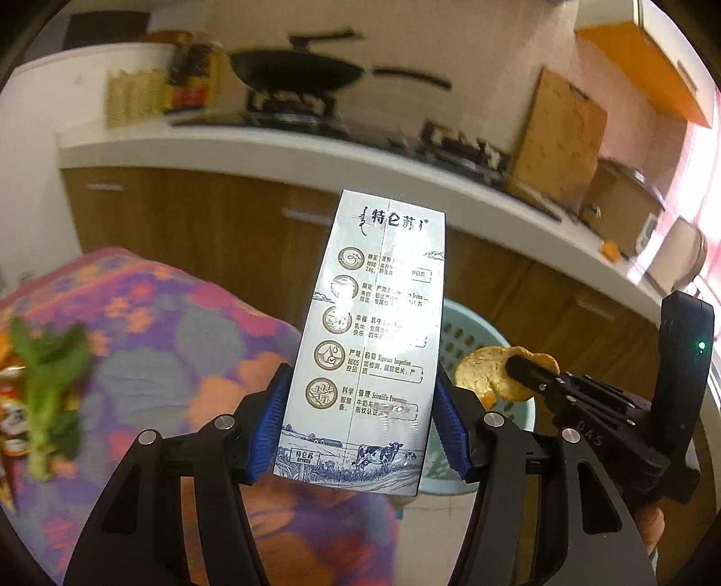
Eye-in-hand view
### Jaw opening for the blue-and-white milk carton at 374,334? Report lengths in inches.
Around 2.1 in.

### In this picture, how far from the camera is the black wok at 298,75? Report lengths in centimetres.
Around 40.1 cm.

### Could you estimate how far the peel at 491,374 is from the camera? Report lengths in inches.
Around 7.2 in.

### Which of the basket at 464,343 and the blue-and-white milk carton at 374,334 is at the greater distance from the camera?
The basket.

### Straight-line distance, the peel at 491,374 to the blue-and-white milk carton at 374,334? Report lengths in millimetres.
Around 129 mm.

